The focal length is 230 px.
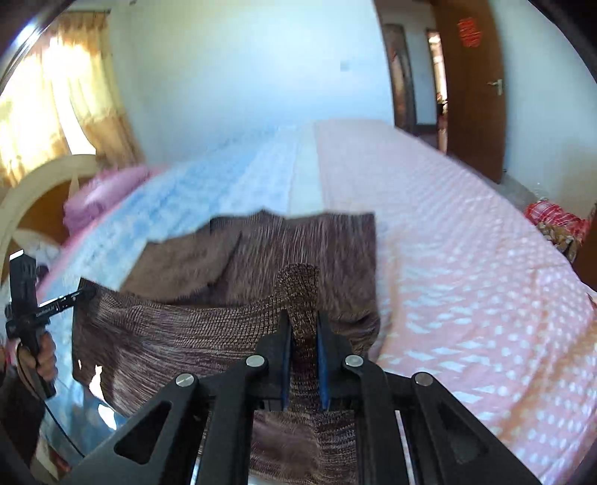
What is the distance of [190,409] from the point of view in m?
0.052

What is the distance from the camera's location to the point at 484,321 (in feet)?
0.545

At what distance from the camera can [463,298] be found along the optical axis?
19.3cm

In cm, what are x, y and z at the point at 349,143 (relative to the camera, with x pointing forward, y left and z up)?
(68.7, -16.0, 38.0)

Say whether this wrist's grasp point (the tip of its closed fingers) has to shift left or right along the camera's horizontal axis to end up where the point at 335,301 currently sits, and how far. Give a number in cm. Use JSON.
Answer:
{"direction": "right", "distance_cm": 3.3}

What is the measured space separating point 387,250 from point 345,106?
2088mm

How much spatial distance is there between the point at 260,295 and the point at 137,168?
155.6 centimetres

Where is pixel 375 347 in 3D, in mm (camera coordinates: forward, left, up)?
(181, -65, -78)

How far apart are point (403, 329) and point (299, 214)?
0.260 meters

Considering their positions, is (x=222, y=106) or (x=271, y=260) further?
(x=222, y=106)

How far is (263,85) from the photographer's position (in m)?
1.671

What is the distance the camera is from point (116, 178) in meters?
1.012

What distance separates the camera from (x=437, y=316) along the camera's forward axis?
0.188m

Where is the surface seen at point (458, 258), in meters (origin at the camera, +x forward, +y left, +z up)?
(0.235, -0.193, -0.001)

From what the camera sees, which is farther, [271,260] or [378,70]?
[378,70]

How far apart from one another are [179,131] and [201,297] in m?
2.394

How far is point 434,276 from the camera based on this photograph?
226 millimetres

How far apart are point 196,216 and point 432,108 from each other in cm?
423.3

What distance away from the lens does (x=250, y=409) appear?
2.27 inches

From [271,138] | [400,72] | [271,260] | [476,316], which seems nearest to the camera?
[476,316]

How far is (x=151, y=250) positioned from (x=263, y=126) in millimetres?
1974

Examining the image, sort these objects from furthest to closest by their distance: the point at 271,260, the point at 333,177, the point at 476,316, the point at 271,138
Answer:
the point at 271,138
the point at 333,177
the point at 271,260
the point at 476,316

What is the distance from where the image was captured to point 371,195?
0.392 meters

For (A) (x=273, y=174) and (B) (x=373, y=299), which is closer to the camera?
(B) (x=373, y=299)

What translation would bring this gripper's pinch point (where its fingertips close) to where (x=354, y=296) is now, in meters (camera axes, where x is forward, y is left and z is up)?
(0.091, -0.052, -0.002)

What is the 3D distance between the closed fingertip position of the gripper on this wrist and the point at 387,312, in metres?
0.115

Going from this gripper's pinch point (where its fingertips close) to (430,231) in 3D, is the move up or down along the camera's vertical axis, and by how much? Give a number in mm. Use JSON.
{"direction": "up", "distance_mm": 72}
